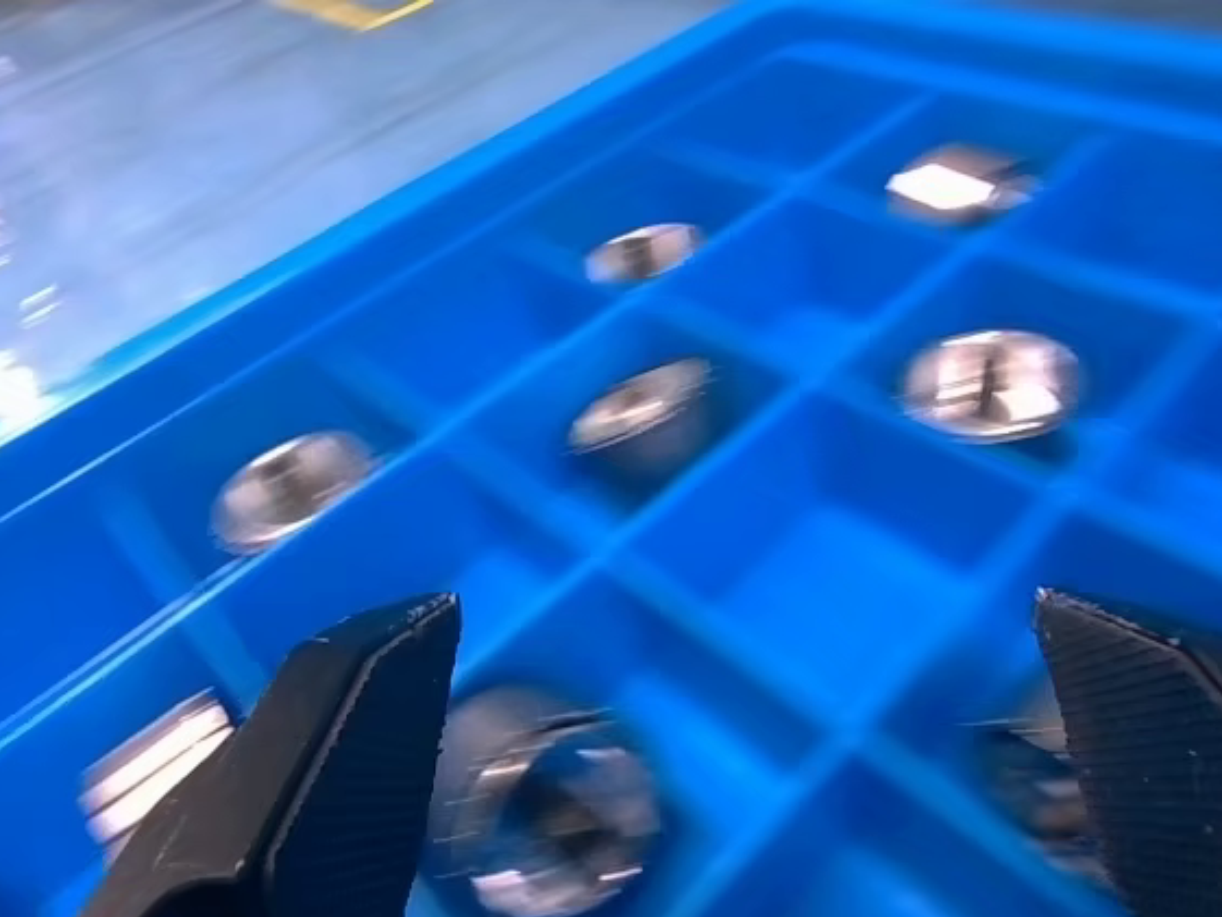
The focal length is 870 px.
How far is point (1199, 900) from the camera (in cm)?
7.3
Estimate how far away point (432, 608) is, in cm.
9.4
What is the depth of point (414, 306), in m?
0.20
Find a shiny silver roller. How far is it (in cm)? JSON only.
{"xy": [290, 484], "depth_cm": 17.9}
